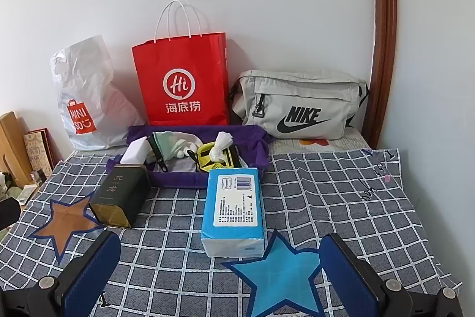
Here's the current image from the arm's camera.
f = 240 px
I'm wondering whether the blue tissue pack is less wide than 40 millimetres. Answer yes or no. No.
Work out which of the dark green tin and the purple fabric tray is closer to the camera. The dark green tin.
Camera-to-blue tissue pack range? 348 millimetres.
